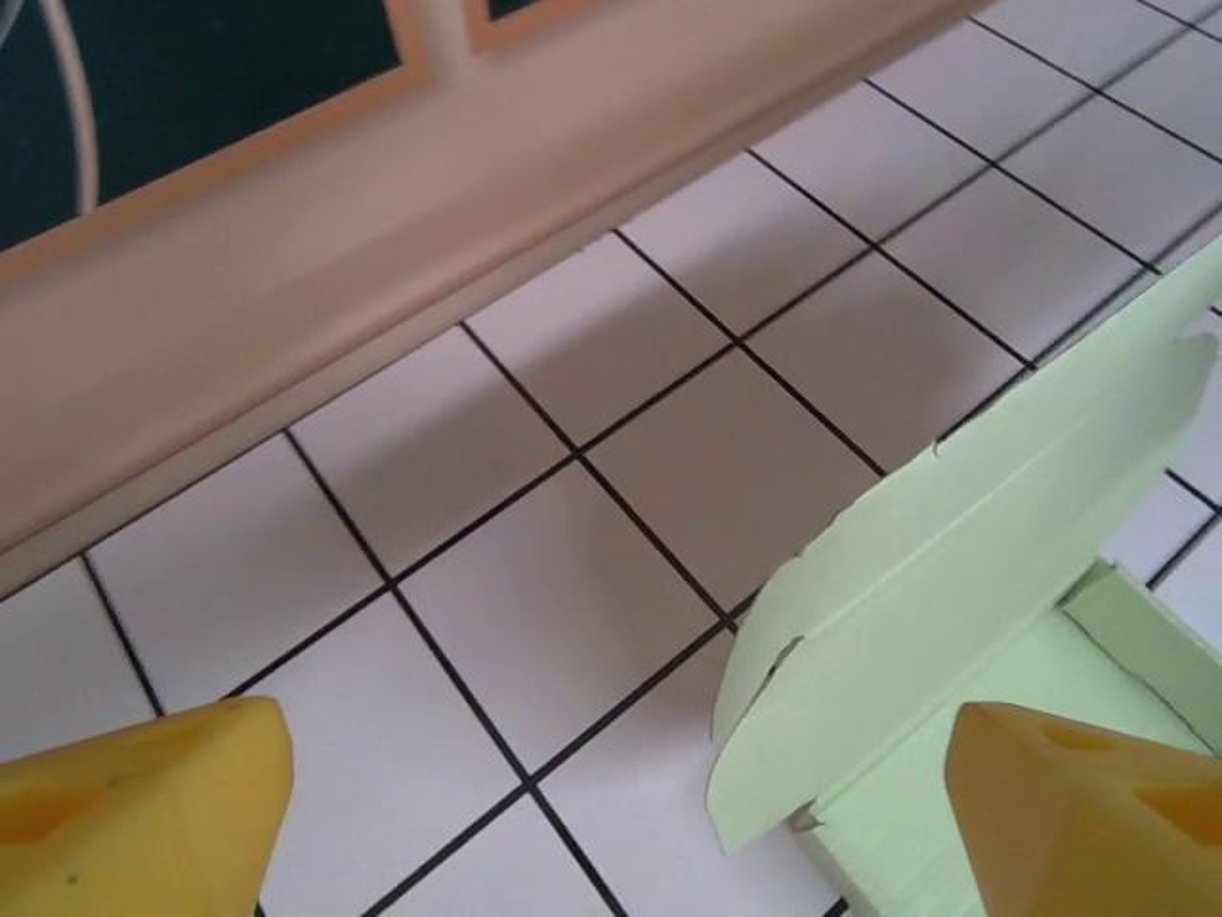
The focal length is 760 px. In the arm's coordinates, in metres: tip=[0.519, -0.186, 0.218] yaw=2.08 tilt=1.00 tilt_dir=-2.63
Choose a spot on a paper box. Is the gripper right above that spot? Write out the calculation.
Paper box: pixel (957, 587)
Where the gripper would land: (623, 849)
Error right in the image ≈ 0.095 m
Error up in the image ≈ 0.059 m
Image right, in the arm's axes = (cos(yaw), sin(yaw)) = (cos(2.08), sin(2.08)) = (-0.487, 0.873)
Image up, in the arm's axes = (-sin(yaw), cos(yaw)) = (-0.873, -0.487)
Move = error right * image right + error up * image up = 0.095 * (-0.487, 0.873) + 0.059 * (-0.873, -0.487) = (-0.098, 0.054) m
Target = tip + move = (0.519, -0.186) + (-0.098, 0.054) = (0.421, -0.132) m
Length of the move = sqrt((-0.098)^2 + 0.054^2) = 0.112 m
Lined up (within 0.02 m)? 0.112 >= 0.02, so no
